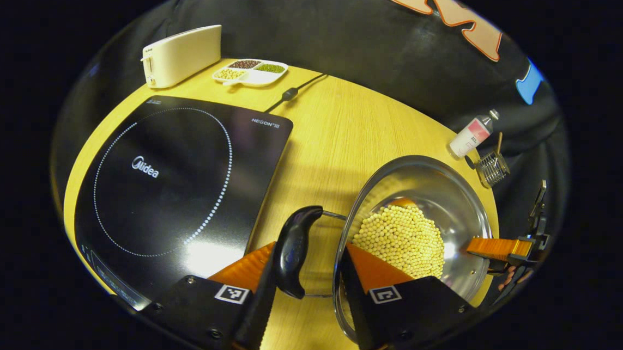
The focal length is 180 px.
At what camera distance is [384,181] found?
16.1 centimetres

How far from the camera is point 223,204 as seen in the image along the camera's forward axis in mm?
124

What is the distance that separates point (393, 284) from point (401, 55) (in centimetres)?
47.9

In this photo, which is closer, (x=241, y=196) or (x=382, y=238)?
(x=241, y=196)

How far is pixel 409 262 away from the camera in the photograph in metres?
0.159

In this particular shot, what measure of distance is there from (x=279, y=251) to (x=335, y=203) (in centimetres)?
10.7

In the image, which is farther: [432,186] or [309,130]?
[309,130]

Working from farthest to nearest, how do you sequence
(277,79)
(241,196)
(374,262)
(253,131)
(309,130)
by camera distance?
(277,79)
(309,130)
(253,131)
(241,196)
(374,262)

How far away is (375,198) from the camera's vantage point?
0.177 meters

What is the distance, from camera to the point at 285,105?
26.8 cm

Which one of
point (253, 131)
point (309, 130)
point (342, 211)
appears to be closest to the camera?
point (253, 131)

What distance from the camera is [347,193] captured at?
21.0 cm

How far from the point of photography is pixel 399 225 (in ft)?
0.606

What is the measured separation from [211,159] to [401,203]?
0.221 metres

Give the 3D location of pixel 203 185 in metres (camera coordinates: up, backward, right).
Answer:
(-0.010, -0.125, -0.090)

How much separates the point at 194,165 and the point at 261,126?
0.272 feet

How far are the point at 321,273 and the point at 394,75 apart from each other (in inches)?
19.30

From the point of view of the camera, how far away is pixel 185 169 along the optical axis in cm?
12.6

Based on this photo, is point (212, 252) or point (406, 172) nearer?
point (212, 252)

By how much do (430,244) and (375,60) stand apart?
44.8 cm

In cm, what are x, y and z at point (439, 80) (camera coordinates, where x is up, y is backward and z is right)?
(28.5, -30.1, 34.0)

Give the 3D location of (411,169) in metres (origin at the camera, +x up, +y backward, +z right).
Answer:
(0.007, -0.166, 0.108)

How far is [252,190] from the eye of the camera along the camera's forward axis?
0.450 ft
